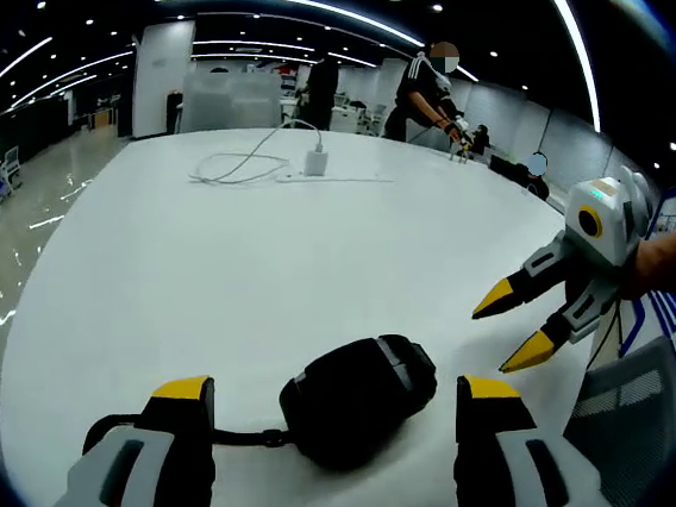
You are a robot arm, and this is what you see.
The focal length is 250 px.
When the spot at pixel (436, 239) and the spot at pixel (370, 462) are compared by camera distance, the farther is the spot at pixel (436, 239).
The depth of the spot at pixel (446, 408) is 16.7 cm.
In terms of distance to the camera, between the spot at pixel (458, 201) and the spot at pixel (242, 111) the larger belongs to the spot at pixel (242, 111).
